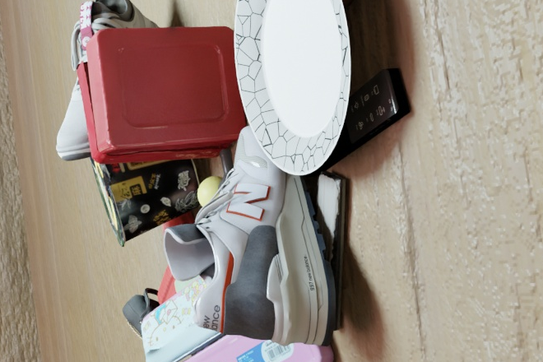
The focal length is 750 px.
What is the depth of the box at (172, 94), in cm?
79.2
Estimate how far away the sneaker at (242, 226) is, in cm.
65.4
